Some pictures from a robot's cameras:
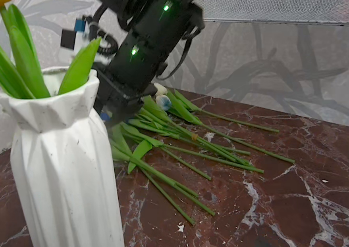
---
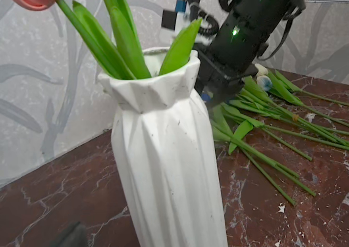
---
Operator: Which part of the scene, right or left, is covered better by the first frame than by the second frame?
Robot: right
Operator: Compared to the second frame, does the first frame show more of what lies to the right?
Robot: yes
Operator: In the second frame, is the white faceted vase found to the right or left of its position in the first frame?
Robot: right
